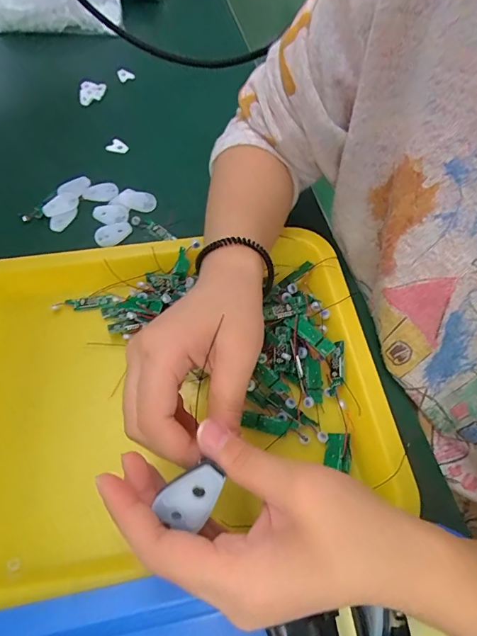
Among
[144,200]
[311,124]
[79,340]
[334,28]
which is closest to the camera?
[334,28]

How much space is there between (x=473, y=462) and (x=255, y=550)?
22.5 cm

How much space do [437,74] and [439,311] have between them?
0.13m

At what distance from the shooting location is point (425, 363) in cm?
28.7

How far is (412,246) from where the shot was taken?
26.5cm

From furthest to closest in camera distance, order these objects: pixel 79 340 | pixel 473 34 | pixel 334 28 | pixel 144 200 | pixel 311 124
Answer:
pixel 144 200, pixel 79 340, pixel 311 124, pixel 334 28, pixel 473 34

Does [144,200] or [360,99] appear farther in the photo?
[144,200]

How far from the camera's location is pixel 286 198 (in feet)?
1.09

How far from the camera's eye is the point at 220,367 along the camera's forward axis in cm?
19.7

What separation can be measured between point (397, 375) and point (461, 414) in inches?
2.03

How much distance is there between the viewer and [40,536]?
0.818 feet

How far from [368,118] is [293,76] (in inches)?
2.42

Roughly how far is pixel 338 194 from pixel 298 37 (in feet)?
0.34

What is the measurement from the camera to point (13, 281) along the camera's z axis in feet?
1.10

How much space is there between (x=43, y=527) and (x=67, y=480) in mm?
36

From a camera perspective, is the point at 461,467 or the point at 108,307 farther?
the point at 108,307

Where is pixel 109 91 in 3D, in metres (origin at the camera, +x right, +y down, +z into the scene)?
(-0.162, -0.276, 0.526)

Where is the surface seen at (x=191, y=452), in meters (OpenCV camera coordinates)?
(-0.022, 0.063, 0.176)

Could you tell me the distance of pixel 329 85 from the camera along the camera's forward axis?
0.891 ft

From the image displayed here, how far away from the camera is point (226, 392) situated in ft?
0.64

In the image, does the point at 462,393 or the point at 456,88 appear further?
the point at 462,393

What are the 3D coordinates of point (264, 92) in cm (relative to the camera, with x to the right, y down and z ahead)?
(1.8, -16.0, 31.3)

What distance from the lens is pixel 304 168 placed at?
13.04 inches
